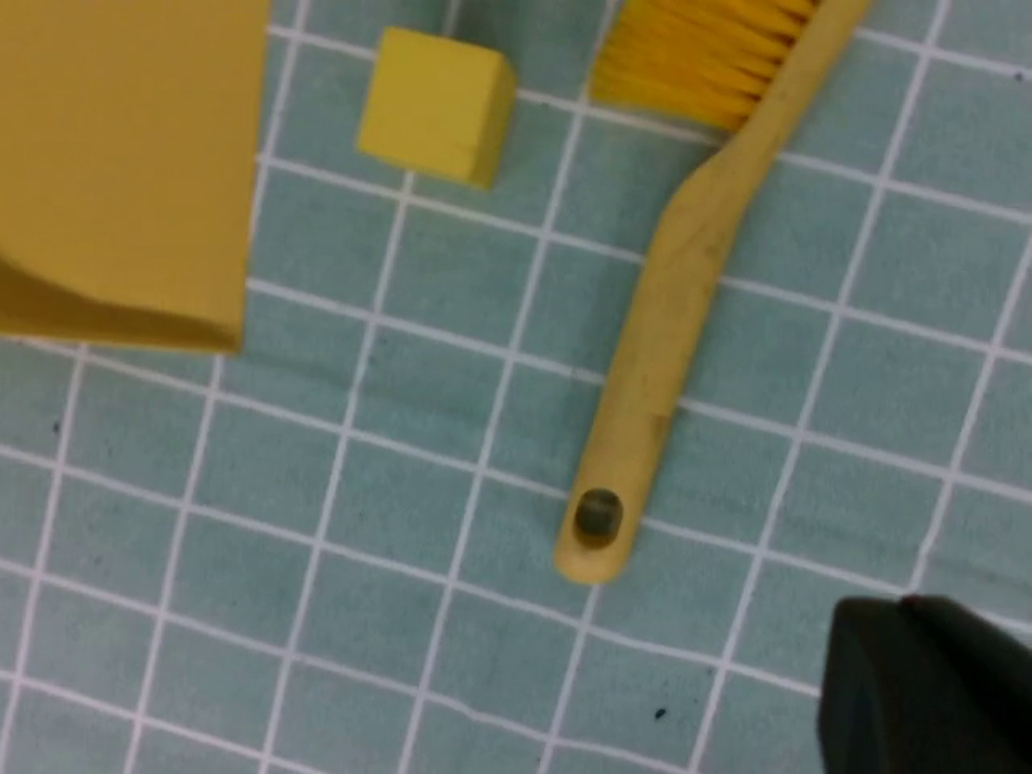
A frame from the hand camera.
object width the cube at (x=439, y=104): 4.4 cm
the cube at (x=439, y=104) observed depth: 28.1 cm
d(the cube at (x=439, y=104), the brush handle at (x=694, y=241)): 8.5 cm
